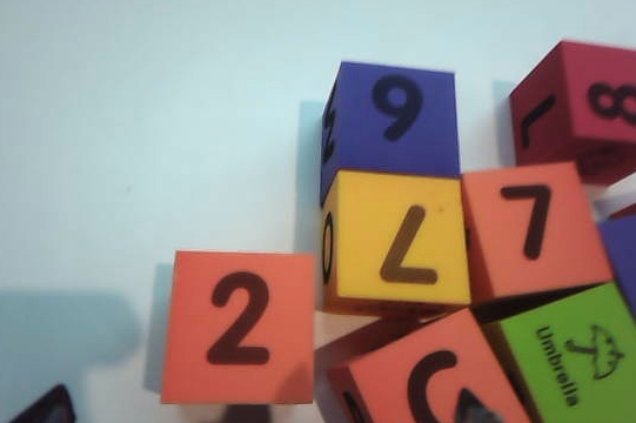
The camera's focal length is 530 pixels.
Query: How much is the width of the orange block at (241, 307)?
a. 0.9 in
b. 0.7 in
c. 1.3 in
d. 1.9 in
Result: d
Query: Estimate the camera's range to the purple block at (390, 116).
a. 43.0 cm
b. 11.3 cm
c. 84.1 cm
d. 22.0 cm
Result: d
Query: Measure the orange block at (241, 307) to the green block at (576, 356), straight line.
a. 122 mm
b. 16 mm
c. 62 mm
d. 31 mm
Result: a
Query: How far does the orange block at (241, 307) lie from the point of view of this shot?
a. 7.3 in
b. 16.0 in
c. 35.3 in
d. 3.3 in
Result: a
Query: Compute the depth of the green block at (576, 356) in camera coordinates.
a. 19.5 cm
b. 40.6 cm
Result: a
